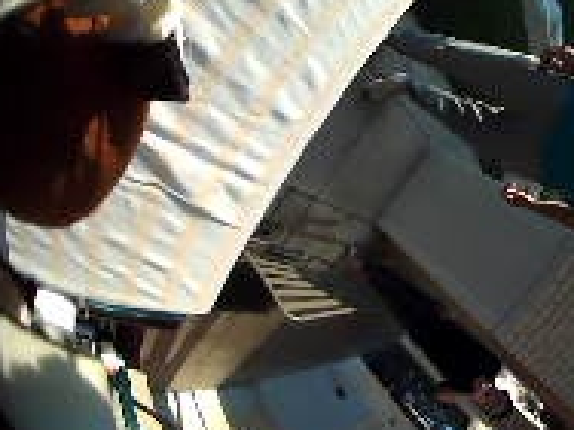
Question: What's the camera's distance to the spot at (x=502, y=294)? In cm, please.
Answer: about 88.7 cm

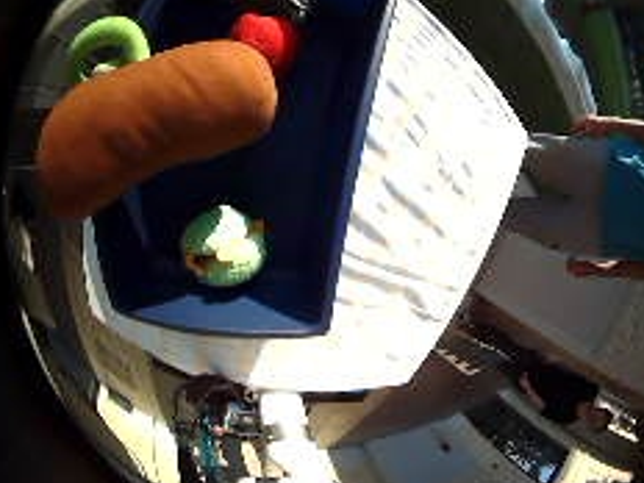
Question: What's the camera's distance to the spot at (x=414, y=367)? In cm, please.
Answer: about 46.5 cm

